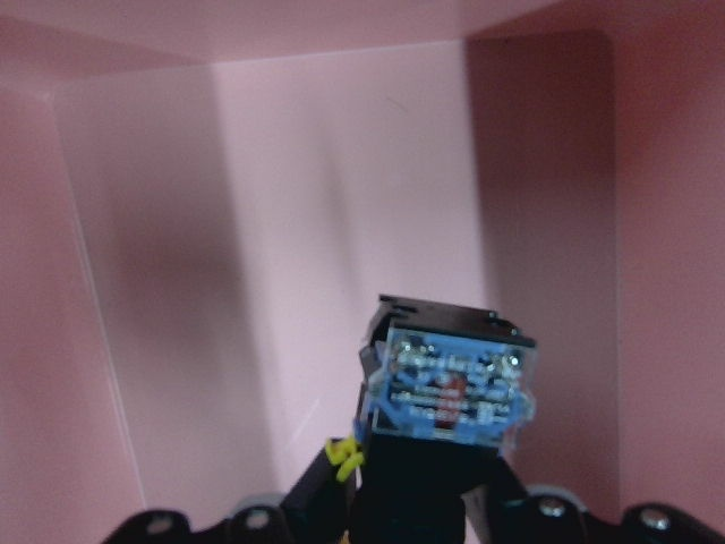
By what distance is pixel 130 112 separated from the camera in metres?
0.196

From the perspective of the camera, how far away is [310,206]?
0.210 metres

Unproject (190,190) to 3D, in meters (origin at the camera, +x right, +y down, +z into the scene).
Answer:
(-0.067, -0.032, 0.204)

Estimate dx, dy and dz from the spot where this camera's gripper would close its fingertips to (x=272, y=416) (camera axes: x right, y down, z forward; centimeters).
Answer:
(-5.1, 0.3, 6.5)

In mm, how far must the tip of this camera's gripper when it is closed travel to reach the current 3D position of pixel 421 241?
92

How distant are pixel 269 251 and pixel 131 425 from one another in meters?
0.093

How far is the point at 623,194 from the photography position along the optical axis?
0.222 metres

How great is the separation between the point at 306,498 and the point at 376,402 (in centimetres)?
2.6

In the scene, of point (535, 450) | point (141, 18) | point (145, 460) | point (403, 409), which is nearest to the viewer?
point (403, 409)

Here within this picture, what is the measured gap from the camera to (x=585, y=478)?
0.819 feet

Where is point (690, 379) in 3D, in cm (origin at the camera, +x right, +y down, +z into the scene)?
(12.6, 4.1, 20.2)

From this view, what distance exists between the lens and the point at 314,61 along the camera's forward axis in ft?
0.655

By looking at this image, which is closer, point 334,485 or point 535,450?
point 334,485

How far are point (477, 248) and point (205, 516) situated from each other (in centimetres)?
16.6

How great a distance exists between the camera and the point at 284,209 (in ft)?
0.687

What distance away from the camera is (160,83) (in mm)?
195

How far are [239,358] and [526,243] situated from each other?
0.427 feet

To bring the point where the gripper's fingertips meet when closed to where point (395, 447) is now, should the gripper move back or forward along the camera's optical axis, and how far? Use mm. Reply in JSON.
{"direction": "back", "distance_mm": 36}

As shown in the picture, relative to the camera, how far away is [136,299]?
0.209 meters

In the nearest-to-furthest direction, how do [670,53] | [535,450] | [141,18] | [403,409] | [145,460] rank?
[403,409] → [141,18] → [670,53] → [145,460] → [535,450]

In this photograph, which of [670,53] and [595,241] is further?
[595,241]

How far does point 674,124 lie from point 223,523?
196 millimetres

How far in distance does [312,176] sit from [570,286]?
12.1 centimetres

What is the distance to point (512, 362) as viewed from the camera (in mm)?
121

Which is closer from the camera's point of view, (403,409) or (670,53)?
(403,409)

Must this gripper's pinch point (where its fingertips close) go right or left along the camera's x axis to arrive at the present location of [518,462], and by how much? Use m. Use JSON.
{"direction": "right", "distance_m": 0.059}

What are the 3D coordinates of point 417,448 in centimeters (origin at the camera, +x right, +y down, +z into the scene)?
(1.3, 4.1, 12.4)
